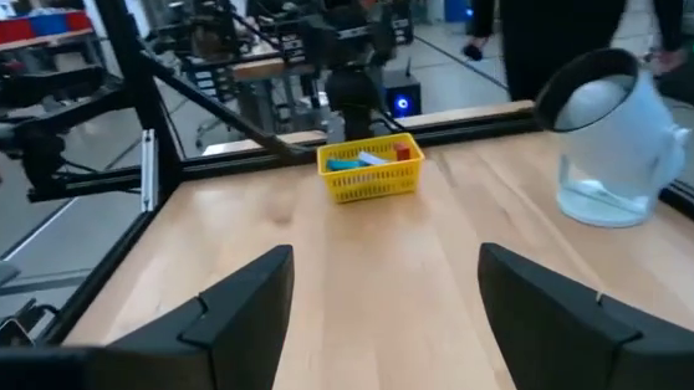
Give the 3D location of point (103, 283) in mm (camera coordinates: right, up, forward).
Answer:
(-308, -113, 514)

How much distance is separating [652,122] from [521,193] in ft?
0.61

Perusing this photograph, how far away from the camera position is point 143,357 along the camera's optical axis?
4.4 centimetres

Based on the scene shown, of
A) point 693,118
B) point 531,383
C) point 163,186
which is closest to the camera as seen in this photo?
point 531,383

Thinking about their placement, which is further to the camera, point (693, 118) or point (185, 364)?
point (693, 118)

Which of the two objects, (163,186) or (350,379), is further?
(163,186)

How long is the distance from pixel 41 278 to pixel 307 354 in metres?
2.07

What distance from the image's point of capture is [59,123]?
68.2 cm

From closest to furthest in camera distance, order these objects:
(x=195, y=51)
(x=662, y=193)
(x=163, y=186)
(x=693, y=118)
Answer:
(x=662, y=193) < (x=163, y=186) < (x=195, y=51) < (x=693, y=118)

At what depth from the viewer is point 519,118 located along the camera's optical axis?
30.38 inches

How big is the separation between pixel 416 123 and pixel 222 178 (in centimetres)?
41.2

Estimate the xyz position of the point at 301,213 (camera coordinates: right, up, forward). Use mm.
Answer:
(-67, -27, 599)

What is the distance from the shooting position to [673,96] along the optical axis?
3.02 metres

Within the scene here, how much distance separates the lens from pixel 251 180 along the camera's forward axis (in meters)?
0.73

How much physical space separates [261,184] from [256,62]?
1383mm

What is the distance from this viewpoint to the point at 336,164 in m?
0.63

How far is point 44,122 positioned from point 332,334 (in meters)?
0.61

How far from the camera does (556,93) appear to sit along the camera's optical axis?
47.2cm

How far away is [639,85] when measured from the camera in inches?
15.18

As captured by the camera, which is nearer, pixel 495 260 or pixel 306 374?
pixel 495 260

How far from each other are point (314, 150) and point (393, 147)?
0.530 feet

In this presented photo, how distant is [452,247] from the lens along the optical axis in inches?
18.75

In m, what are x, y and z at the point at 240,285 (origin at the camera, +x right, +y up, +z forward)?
(-0.021, -0.018, 0.080)
